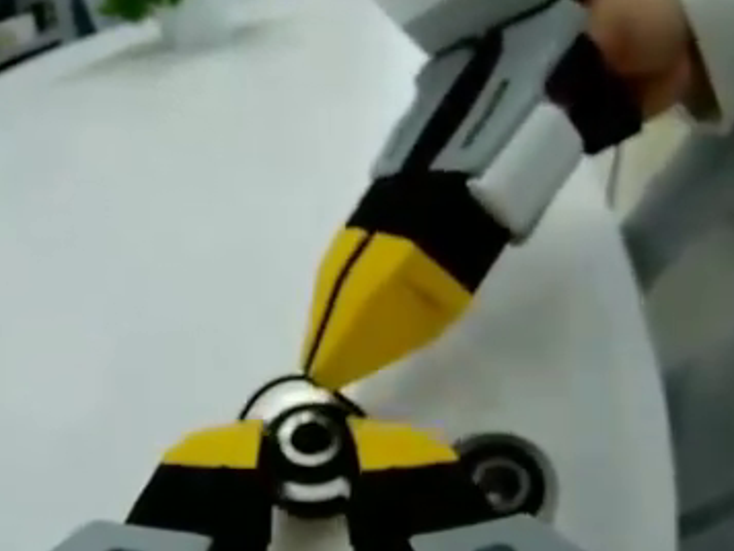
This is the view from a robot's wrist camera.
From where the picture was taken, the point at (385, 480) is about 8.3 centimeters away.
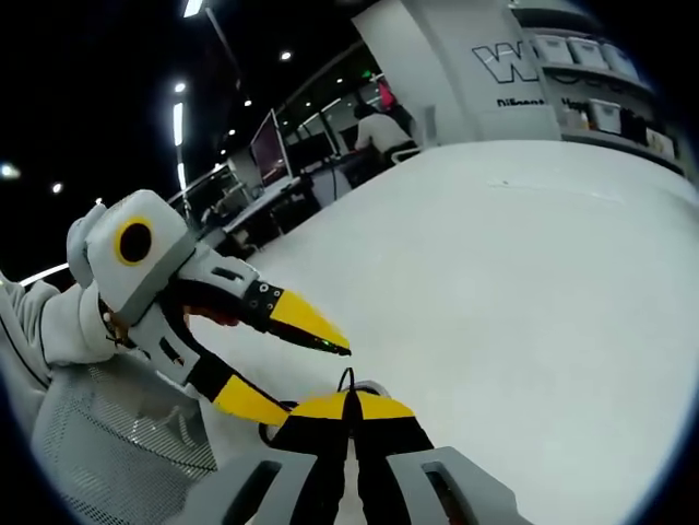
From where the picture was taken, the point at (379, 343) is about 19.4 centimeters away.
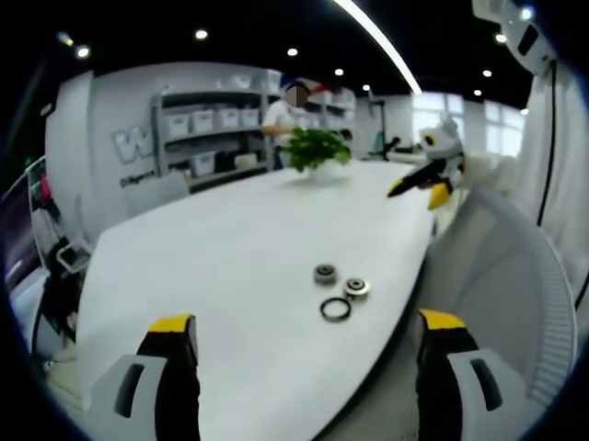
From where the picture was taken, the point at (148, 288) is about 30.9 centimeters away.
